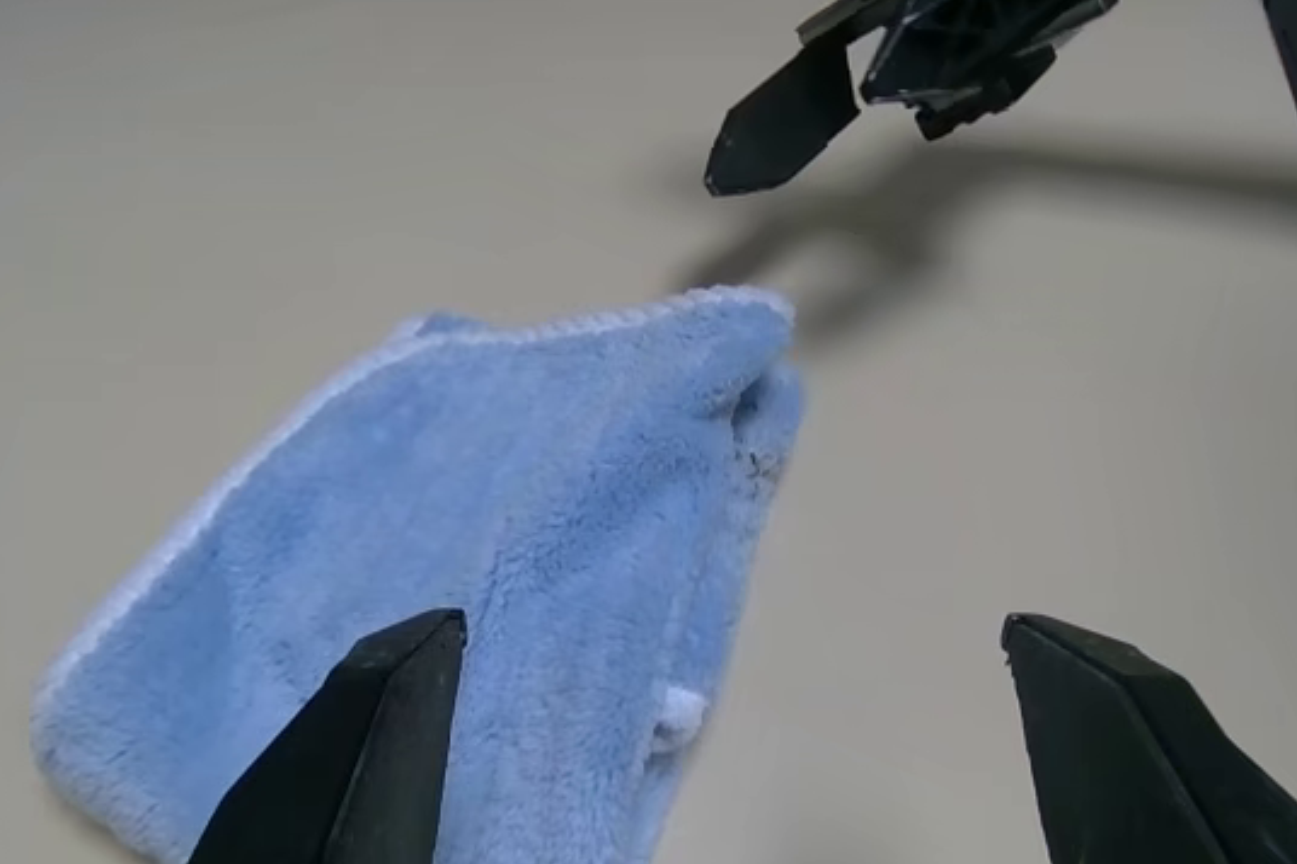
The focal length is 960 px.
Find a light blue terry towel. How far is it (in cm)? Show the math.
Position in the image: (356, 511)
Edges: (206, 497), (722, 663)
Size in pixels = sqrt((722 - 206)**2 + (663 - 497)**2) = 542 px
True size ~ 14.3 cm
Distance = focal length * true size / size in pixels = 960 * 14.3 / 542 = 25.3 cm
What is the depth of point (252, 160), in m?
0.445
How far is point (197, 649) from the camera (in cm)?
22.3
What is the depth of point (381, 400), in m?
0.280
